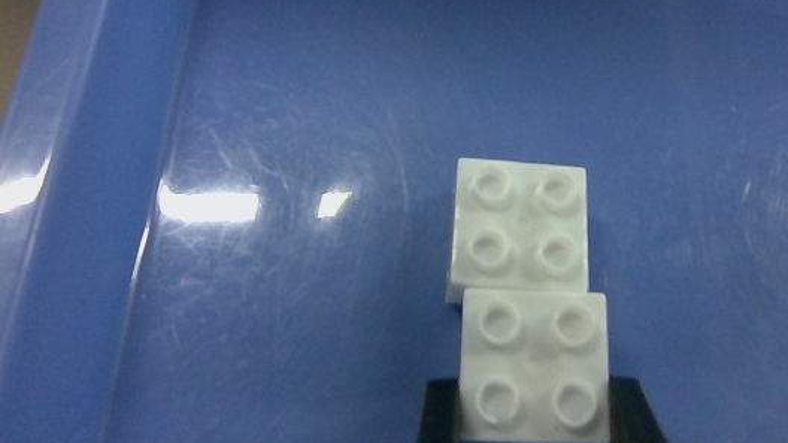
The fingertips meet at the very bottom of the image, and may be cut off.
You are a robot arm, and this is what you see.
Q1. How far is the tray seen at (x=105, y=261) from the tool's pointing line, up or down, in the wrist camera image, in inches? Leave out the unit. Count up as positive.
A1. 1.4

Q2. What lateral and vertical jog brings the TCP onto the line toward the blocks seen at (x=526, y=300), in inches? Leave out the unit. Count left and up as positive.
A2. [0.1, 1.1]

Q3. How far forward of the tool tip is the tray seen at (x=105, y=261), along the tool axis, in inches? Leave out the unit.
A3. 0.3

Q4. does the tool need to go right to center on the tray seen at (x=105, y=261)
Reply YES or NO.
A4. NO

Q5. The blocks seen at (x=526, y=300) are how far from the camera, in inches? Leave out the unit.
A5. 6.2

